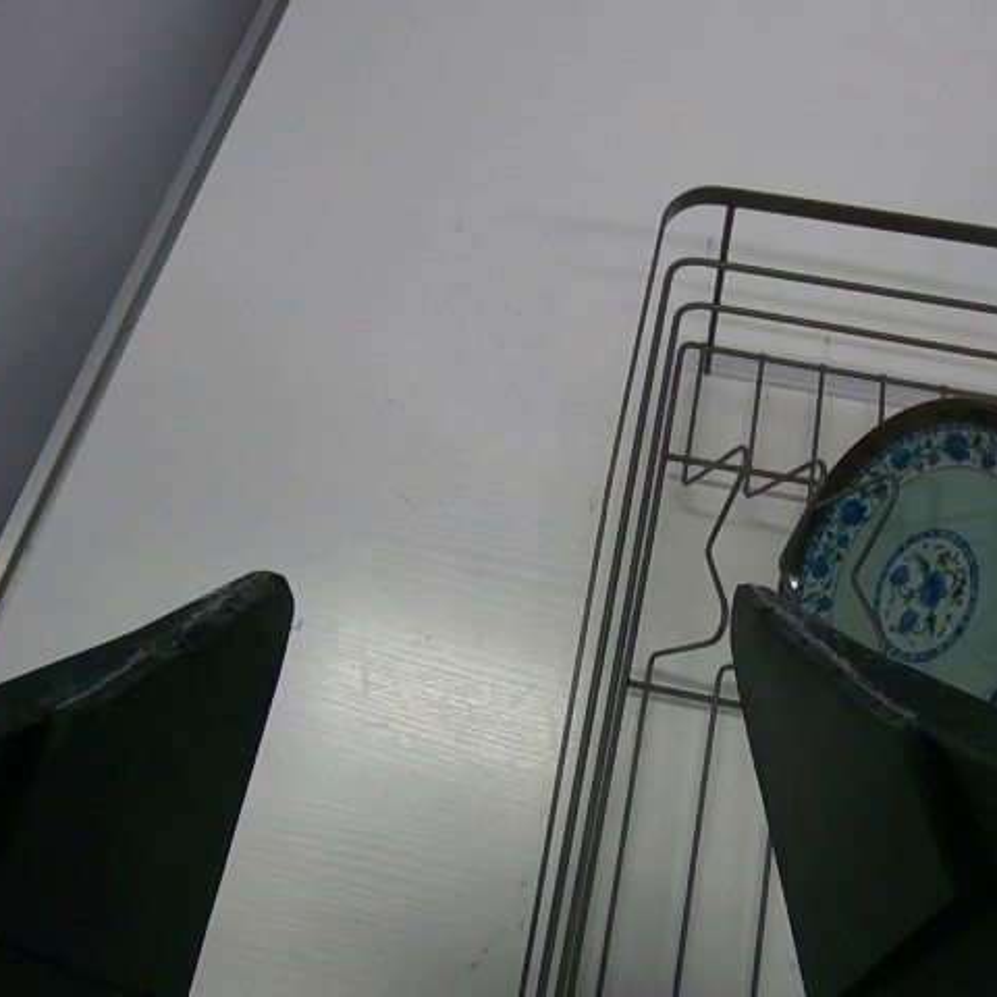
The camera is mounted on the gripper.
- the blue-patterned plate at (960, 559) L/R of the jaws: right
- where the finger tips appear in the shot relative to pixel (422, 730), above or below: above
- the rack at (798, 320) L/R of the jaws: right
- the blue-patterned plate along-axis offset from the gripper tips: 9.7 centimeters
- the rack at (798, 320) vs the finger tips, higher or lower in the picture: higher
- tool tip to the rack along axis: 27.2 centimeters
